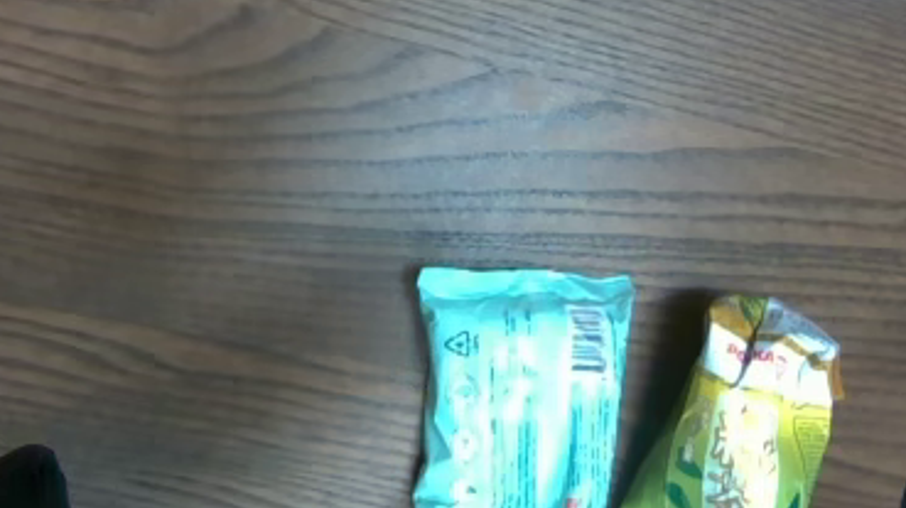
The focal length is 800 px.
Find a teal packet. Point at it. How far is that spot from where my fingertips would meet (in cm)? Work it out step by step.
Where the fingertips would meet: at (466, 493), depth ~ 9.5 cm
Teal packet: at (526, 327), depth ~ 29.0 cm
Forward = object depth - fingertip depth = 29.0 - 9.5 = 19.5 cm
Right of the fingertips ~ 2.0 cm
Down from the fingertips ~ 0.8 cm
Total distance = sqrt(forward**2 + right**2 + down**2) = sqrt(19.5**2 + 2.0**2 + 0.8**2) = 19.6 cm
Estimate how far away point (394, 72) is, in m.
0.300
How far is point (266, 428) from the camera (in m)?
0.296
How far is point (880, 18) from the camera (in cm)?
33.8
